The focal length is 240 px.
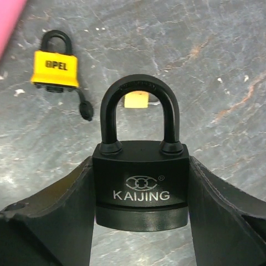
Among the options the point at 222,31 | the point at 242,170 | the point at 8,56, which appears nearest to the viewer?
the point at 8,56

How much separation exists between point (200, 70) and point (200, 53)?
0.93 inches

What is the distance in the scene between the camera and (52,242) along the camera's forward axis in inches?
2.83

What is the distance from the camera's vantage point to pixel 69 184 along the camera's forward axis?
9.8 centimetres

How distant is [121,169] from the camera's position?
0.416 feet

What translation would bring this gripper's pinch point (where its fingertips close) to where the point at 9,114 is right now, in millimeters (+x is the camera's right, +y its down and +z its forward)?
(-148, -39, 132)

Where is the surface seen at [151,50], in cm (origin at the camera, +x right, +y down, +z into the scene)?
(2.6, -10.8, 31.4)

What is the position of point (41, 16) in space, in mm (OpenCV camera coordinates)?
(-103, -132, 275)

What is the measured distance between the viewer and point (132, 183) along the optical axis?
0.128 m

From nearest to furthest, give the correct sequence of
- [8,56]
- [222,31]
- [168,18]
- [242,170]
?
[8,56], [168,18], [222,31], [242,170]

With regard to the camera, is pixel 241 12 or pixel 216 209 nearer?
pixel 216 209

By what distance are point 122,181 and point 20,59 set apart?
0.220 metres

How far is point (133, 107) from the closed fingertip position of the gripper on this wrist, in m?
0.176

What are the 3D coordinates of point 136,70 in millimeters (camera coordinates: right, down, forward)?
(5, -82, 312)

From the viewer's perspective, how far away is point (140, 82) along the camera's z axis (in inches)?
4.82

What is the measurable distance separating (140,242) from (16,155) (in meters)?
0.208

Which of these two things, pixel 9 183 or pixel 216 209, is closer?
pixel 216 209

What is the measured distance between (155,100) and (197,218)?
0.748 ft

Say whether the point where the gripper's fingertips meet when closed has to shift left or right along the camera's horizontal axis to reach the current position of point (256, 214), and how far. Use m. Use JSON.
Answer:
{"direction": "right", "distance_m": 0.025}

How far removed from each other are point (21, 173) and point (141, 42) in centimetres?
22.0

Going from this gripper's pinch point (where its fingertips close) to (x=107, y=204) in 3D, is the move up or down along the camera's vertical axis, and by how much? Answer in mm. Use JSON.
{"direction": "down", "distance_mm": 23}

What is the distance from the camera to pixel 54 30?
26.9cm

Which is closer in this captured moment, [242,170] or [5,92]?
[5,92]

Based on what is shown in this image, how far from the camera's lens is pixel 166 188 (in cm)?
12.9

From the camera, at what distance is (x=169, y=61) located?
0.322m

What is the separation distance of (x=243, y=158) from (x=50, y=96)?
302mm

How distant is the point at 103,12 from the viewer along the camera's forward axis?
29.2cm
